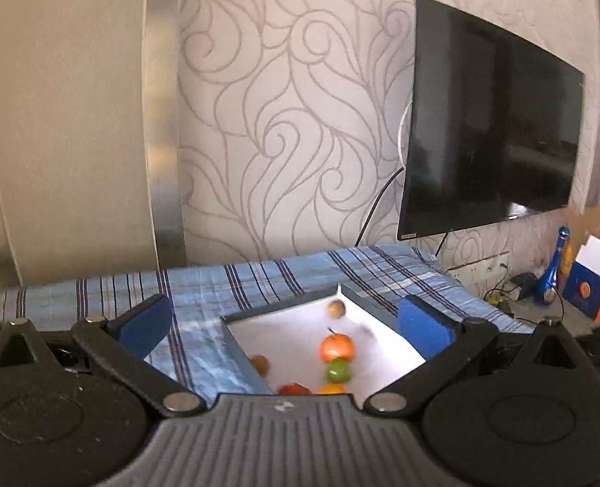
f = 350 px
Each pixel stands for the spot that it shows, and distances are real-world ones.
A straight line from the spot at x=121, y=230 to the spot at x=475, y=194 would be 0.799 m long.
The spot at x=207, y=212 is at a depth of 0.646 m.
Between the spot at x=44, y=262 and the spot at x=532, y=237, the greater distance from the camera belongs to the spot at x=532, y=237.
When the spot at x=121, y=230 and the spot at x=475, y=194 are compared by camera distance, the farther is the spot at x=475, y=194.
The depth at the spot at x=537, y=353 is 0.070 m.
The photo places the spot at x=194, y=114 at a depth of 0.564 m.
